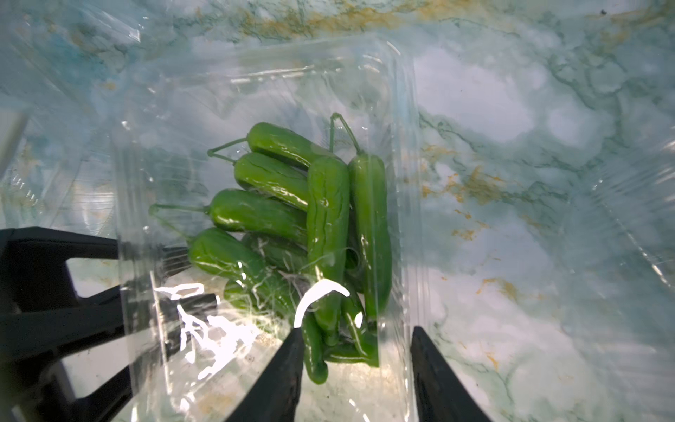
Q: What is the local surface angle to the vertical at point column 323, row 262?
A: 82 deg
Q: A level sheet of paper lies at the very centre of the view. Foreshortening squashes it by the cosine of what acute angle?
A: 14 deg
